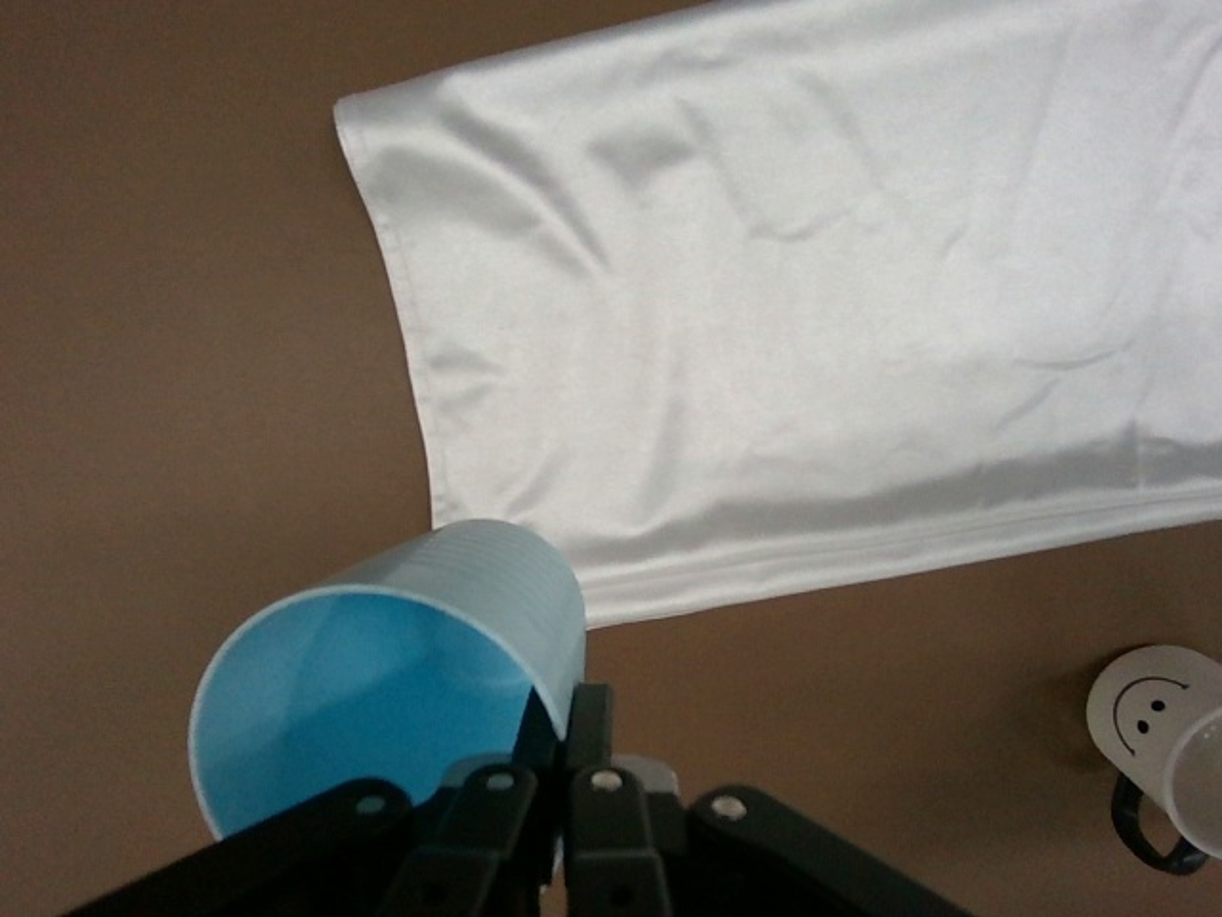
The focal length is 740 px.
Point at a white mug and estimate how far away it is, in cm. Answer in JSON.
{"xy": [1156, 702], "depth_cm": 42.2}
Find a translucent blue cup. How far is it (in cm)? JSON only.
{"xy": [396, 669], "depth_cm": 19.9}
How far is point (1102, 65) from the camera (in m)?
0.415
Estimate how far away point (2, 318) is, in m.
0.482
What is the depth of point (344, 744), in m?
0.172
